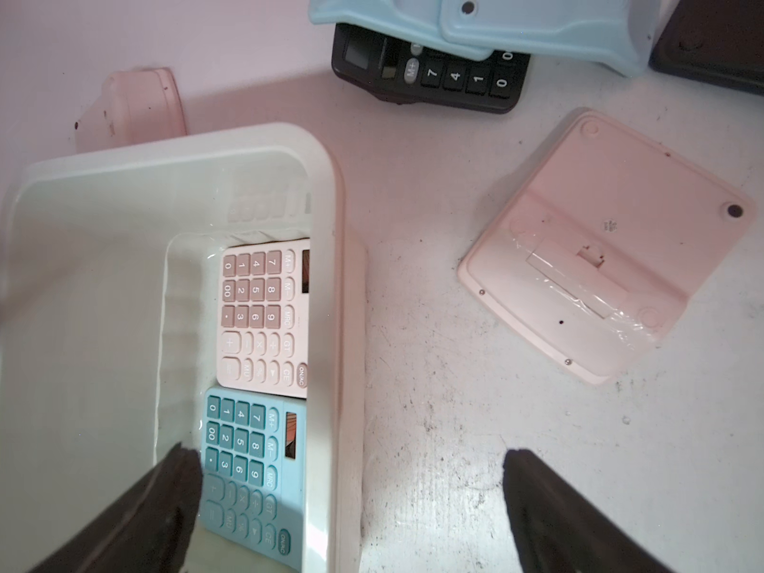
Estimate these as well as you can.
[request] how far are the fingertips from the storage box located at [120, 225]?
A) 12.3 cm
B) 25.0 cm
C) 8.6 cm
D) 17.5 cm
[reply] B)
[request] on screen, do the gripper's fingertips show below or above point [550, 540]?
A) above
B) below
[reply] A)
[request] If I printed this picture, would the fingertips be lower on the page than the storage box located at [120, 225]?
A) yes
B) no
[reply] A)
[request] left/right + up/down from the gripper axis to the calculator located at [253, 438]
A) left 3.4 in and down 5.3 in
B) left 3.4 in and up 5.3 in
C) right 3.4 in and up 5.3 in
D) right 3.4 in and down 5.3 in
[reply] A)
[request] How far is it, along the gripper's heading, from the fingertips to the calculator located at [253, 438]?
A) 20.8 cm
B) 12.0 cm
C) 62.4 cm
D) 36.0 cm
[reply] B)
